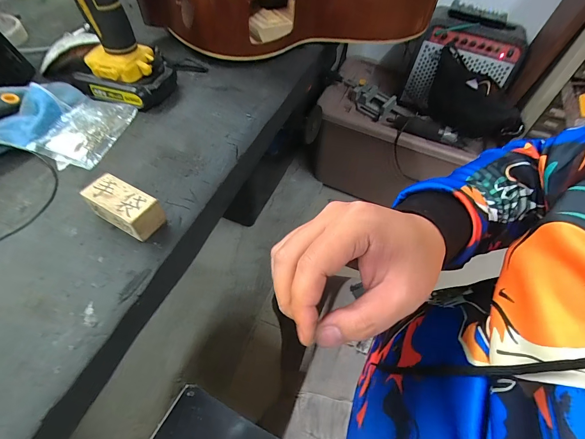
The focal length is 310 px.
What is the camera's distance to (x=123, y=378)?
0.796 meters

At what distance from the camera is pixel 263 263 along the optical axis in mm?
1084

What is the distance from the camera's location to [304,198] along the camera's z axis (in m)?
1.282

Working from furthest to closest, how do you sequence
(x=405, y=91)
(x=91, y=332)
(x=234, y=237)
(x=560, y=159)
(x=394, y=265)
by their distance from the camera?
(x=234, y=237), (x=405, y=91), (x=560, y=159), (x=91, y=332), (x=394, y=265)

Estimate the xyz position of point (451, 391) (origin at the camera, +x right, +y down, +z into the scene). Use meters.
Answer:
(0.112, 0.121, 0.217)

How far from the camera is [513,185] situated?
11.26 inches

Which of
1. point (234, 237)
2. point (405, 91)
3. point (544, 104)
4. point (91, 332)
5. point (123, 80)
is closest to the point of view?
point (91, 332)

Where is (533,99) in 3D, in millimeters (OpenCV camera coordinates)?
(640, -317, 820)

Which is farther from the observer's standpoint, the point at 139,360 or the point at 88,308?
the point at 139,360

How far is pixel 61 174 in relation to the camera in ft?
1.024

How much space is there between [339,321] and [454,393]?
0.112 meters

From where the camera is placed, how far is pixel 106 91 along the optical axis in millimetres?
369

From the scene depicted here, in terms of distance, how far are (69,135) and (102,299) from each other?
205mm

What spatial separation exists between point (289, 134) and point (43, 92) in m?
0.577

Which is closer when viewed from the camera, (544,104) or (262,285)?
(544,104)

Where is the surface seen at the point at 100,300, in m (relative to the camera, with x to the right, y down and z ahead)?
(-0.149, 0.062, 0.239)

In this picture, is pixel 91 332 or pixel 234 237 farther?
pixel 234 237

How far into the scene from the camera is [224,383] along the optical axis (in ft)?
2.842

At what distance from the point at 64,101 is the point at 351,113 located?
87.3 cm

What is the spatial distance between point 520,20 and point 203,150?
3.300ft

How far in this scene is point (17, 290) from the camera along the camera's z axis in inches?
9.34

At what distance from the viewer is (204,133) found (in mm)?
360

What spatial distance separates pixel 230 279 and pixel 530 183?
882 mm
